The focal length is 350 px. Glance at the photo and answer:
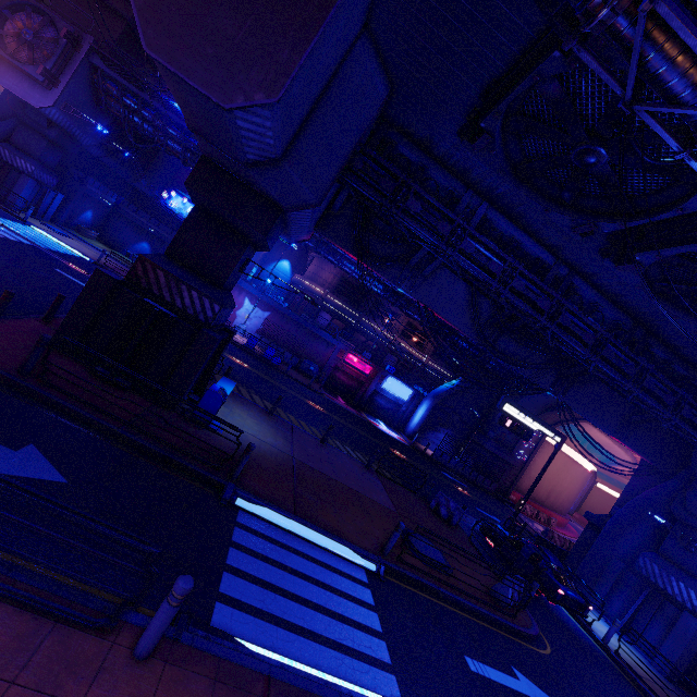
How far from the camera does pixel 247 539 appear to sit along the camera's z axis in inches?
308

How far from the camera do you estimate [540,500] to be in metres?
38.8

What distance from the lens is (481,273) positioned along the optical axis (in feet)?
42.3

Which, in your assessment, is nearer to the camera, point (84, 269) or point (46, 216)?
point (84, 269)

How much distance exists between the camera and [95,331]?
34.7 ft

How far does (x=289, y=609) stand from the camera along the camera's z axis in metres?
6.68

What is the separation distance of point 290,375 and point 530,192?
23.0 metres

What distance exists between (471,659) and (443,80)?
1546 centimetres

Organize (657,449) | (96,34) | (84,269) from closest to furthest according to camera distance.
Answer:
(657,449) < (84,269) < (96,34)

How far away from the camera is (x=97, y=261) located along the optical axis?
2653cm

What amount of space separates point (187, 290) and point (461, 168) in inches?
428

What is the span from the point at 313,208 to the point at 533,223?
8.72 m

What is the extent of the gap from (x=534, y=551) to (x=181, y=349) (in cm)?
1675

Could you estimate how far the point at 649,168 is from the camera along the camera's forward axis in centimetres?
802

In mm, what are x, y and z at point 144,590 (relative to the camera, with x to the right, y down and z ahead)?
(-2570, 3050, 4387)

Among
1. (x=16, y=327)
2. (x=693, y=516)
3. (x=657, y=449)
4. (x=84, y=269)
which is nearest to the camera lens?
(x=16, y=327)

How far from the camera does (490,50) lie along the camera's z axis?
28.1 feet

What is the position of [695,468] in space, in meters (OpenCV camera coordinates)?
(17.73, 6.15, 17.81)

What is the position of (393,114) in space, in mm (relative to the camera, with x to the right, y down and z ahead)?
(1643, -8494, 12672)

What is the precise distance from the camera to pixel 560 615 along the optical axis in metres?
14.8

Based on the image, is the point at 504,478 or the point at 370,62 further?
the point at 504,478

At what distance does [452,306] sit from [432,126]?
25.4ft

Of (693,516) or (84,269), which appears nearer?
(693,516)
